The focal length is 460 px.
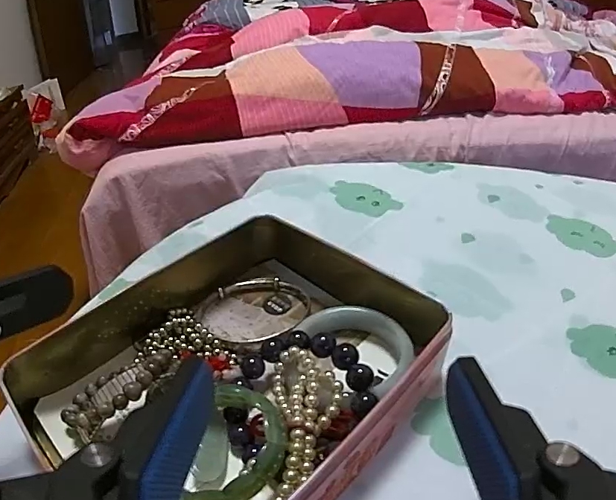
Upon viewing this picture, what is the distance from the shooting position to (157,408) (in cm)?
9.2

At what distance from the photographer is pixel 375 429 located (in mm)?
187

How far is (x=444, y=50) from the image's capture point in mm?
928

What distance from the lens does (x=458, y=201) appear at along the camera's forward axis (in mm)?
373

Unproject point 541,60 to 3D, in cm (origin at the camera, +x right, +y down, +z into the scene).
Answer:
(58.6, -48.1, 97.5)

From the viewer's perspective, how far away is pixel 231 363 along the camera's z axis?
0.809ft

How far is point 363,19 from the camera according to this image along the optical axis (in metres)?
1.067

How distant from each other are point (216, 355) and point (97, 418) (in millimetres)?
75

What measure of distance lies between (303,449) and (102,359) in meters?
0.133

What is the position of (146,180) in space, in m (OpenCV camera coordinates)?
(-0.307, -0.131, 0.822)

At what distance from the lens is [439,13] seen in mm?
1111

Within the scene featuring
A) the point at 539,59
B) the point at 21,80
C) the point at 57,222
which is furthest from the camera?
the point at 21,80

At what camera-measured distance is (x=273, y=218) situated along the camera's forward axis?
0.296 metres

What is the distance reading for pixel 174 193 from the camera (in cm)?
84.2

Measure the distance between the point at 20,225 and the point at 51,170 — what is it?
47.6 centimetres

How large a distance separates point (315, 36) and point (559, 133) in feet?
2.040

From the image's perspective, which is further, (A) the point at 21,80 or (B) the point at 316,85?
(A) the point at 21,80

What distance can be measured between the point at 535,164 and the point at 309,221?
0.735 meters

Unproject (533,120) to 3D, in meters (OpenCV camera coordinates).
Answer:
(0.502, -0.290, 0.903)

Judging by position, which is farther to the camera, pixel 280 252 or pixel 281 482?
pixel 280 252

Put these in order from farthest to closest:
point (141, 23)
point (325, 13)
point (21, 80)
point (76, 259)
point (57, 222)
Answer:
point (141, 23)
point (21, 80)
point (57, 222)
point (76, 259)
point (325, 13)

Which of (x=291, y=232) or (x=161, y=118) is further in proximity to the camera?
(x=161, y=118)

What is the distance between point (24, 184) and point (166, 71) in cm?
122.1
